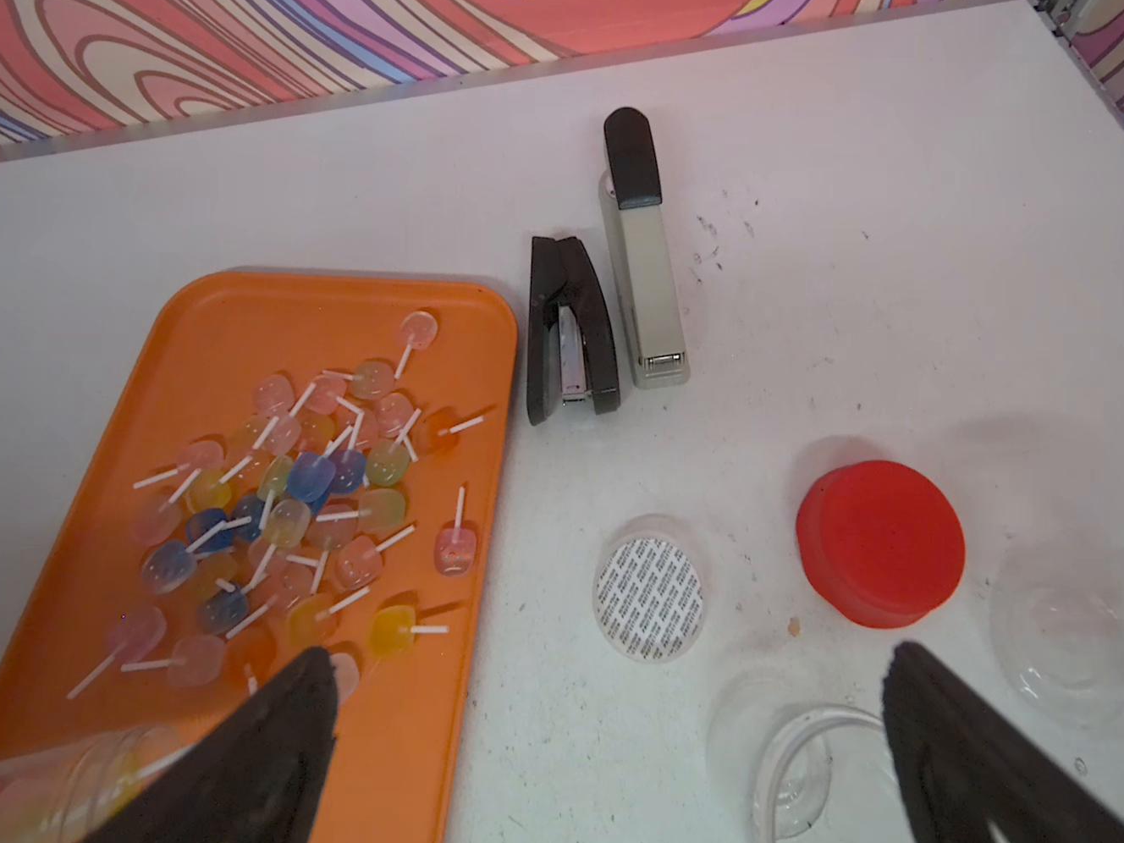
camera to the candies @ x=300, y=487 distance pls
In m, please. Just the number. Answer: 0.295
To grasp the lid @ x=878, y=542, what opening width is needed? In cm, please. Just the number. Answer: 7.3
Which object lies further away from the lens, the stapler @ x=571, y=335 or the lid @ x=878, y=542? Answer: stapler
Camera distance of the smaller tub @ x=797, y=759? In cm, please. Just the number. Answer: 25.2
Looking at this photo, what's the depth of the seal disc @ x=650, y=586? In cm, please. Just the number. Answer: 28.2
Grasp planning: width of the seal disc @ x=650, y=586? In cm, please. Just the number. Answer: 5.2
